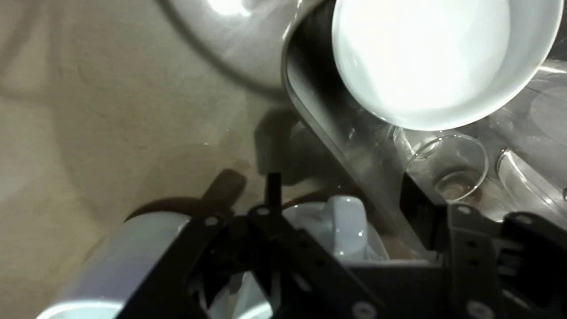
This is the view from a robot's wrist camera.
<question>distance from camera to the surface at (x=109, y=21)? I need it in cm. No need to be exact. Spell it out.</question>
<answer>fifteen centimetres</answer>
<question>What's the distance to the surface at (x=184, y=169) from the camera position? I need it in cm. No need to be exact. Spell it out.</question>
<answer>nineteen centimetres</answer>
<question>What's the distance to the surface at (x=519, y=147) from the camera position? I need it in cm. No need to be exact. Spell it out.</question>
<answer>twenty-seven centimetres</answer>
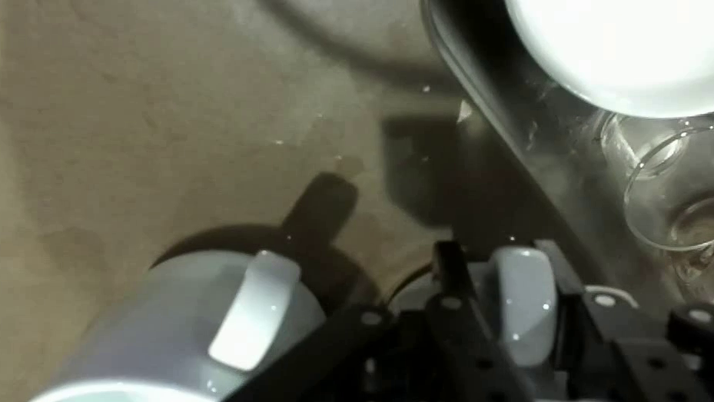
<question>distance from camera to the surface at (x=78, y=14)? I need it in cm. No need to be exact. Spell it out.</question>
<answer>seventeen centimetres</answer>
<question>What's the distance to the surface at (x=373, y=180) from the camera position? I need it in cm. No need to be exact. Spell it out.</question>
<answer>nineteen centimetres</answer>
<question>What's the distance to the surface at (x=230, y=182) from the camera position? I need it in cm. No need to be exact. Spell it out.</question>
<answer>nineteen centimetres</answer>
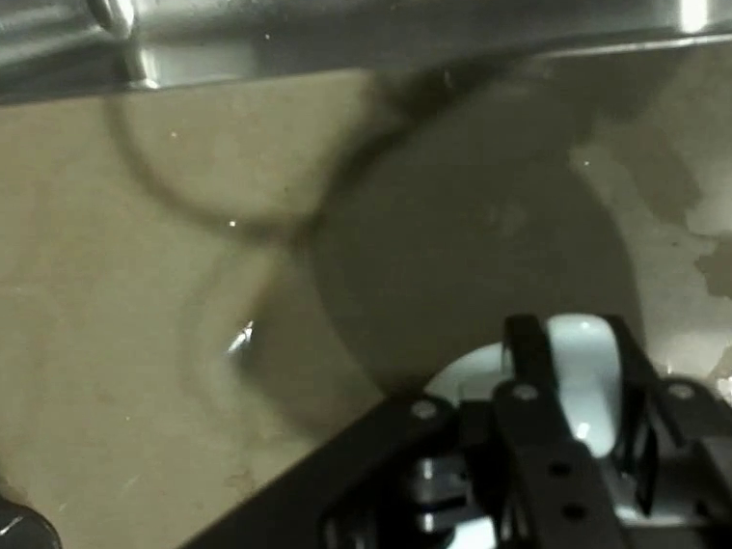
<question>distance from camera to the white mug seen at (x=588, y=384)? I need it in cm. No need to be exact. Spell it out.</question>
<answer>fourteen centimetres</answer>
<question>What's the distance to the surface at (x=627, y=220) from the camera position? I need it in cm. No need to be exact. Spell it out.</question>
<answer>nineteen centimetres</answer>
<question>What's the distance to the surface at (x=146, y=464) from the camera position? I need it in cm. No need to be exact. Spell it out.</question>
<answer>twenty-eight centimetres</answer>
